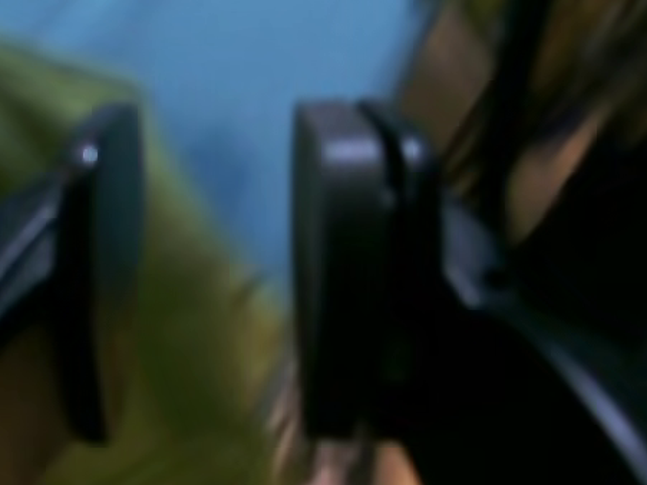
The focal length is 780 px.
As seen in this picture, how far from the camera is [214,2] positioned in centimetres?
42.0

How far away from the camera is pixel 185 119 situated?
365 millimetres

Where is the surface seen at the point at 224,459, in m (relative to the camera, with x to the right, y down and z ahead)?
(-0.033, 0.070, 0.252)

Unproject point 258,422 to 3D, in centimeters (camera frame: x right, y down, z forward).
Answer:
(-2.2, 5.9, 25.4)

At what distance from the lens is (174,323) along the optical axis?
25.6cm

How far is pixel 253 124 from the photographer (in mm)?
377

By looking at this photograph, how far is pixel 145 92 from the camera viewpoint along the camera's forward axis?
367mm

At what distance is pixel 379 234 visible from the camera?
9.3 centimetres

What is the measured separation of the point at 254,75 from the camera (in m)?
0.396

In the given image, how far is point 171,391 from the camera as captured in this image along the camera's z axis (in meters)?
0.254

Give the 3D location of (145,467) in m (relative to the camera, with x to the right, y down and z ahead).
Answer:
(-0.060, 0.075, 0.255)

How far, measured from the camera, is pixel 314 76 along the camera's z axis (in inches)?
16.12
